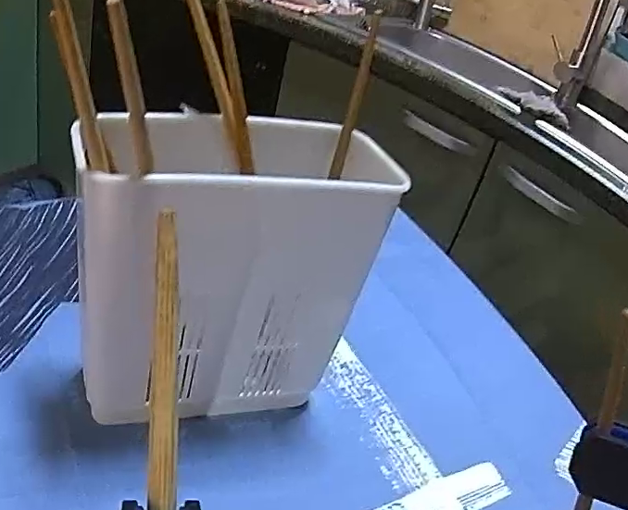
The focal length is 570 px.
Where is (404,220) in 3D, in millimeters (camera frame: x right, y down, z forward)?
(94, -37, 588)

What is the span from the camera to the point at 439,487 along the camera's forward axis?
0.323 meters

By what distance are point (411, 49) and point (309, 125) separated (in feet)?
2.553

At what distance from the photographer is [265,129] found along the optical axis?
27.7 centimetres

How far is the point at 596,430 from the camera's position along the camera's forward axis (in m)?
0.150

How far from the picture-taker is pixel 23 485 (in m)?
0.242

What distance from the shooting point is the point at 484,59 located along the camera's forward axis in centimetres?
116.5

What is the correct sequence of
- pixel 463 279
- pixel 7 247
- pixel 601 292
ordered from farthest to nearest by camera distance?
pixel 601 292
pixel 463 279
pixel 7 247

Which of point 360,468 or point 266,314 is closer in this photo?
point 266,314

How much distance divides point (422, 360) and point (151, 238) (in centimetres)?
25.6

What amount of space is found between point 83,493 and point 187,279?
0.405ft

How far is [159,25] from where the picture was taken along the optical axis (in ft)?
3.785

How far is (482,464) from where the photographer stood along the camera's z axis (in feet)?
1.144

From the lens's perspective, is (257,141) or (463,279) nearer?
(257,141)

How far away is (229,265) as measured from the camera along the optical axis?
24.4 centimetres

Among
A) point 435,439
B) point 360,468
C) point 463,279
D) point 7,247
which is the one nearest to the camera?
point 360,468

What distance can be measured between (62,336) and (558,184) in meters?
0.692

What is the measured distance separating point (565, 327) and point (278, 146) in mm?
686

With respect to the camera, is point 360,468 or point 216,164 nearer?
point 216,164

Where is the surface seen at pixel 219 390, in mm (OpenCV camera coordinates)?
(-51, 73, 299)

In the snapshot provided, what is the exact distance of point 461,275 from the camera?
20.91 inches

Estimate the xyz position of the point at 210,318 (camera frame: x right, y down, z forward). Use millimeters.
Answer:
(-48, 30, 262)

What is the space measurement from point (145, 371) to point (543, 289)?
0.710m
